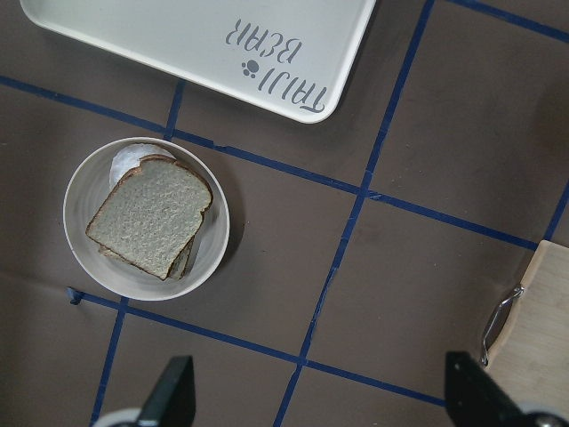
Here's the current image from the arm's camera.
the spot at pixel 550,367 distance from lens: 0.52m.
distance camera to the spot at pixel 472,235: 0.51m.
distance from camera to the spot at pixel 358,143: 0.49m.
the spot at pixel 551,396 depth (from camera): 0.53m.
